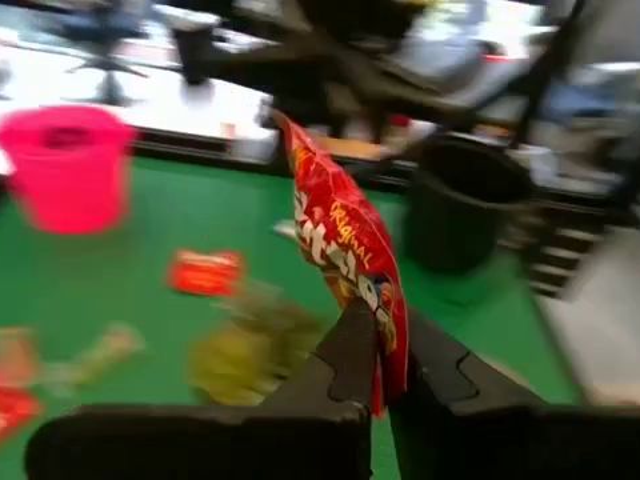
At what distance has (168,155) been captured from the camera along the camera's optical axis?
2.329ft

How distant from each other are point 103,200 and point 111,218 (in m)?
0.034

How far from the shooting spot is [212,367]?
33.8cm

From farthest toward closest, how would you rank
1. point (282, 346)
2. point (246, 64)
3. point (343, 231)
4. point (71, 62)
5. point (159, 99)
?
point (71, 62)
point (159, 99)
point (282, 346)
point (246, 64)
point (343, 231)

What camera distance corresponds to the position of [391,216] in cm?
67.4

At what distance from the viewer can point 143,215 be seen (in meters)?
0.588

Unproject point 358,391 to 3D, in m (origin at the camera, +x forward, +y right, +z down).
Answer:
(0.063, 0.006, 0.022)

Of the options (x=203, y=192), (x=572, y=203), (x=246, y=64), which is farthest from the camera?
(x=572, y=203)

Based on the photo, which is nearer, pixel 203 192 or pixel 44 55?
pixel 203 192

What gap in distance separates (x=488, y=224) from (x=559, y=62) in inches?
10.94

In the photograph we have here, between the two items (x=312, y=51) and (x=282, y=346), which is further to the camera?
(x=282, y=346)

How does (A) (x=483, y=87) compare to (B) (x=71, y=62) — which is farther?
(B) (x=71, y=62)

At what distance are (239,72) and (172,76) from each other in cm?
317.4

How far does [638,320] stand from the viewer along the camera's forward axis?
1.842 metres

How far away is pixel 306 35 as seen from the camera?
28.2 cm

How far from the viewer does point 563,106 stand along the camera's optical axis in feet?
7.518

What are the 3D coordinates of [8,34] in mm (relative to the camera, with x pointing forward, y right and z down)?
(2929, -2128, -1407)

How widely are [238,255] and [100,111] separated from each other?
26.5cm

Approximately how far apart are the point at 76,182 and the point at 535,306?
58.5 centimetres

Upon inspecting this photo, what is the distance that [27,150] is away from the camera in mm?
544

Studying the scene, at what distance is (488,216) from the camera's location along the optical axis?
19.25 inches

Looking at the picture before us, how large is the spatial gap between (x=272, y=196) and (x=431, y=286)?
274mm

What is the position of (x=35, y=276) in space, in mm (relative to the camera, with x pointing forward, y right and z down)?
(477, -318, 41)
